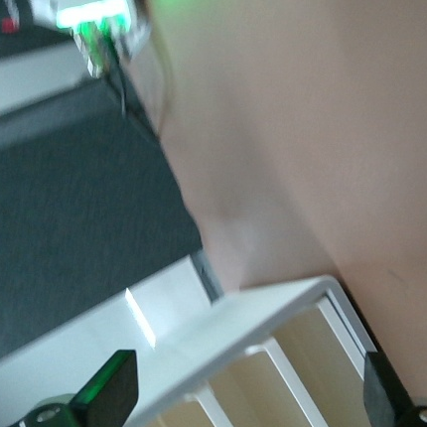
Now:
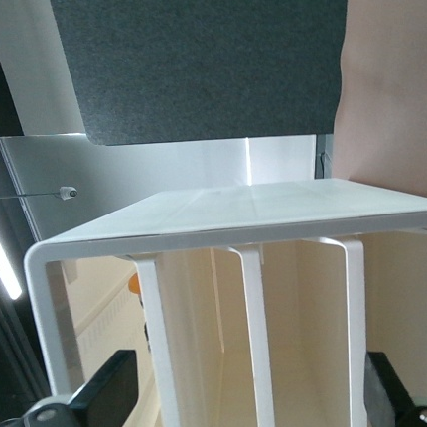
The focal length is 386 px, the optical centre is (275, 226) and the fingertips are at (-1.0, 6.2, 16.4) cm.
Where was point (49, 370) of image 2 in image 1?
out of view
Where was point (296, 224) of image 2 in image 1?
[225, 349]
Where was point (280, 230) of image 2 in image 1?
[215, 362]
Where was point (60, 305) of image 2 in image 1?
out of view
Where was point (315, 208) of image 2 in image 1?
[229, 329]
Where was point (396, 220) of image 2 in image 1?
[289, 308]
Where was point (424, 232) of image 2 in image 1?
[310, 307]
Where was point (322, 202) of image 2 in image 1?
[231, 321]
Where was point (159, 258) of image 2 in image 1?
out of view
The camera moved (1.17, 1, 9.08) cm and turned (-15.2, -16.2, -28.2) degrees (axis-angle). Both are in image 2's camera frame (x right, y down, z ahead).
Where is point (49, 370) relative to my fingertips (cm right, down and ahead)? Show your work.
Same point in image 1: out of view, so can't triangulate
Depth ≈ 24.8 cm
Right of the camera ≈ -14.7 cm
Down from the camera ≈ 9.4 cm
From the fingertips = (right, down, depth) - fingertips = (-14.7, 9.4, 24.8) - (-1.0, 6.2, 16.4) = (-13.7, 3.2, 8.4) cm
Is that point where the fingertips would close? no
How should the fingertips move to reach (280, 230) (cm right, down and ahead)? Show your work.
Same point in image 1: (215, 362)
Lens distortion: small
Without the rotation = (215, 362) rotated by (15.2, 16.2, 28.2) degrees = (292, 241)
Shift in x = 292 - 280 = 12 px
Pixels from centre = 292 - 275 = 17 px
Depth = (focal length · move right - pixels from centre · move ahead) / shift = (386 · 1.17 - 17 · 9.08) / 12 = (451.62 - 154.36) / 12 = 297.26 / 12 = 24.8 cm
Right of the camera = (x - centre x) · depth / focal length = (280 - 275) · 24.8 / 386 = 0.3 cm
Down from the camera = (y - centre y) · depth / focal length = (230 - 226) · 24.8 / 386 = 0.3 cm
From the fingertips = (right, down, depth) - fingertips = (0.3, 0.3, 24.8) - (-1.0, 6.2, 16.4) = (1.3, -5.9, 8.4) cm
Is that point where the fingertips would close? no
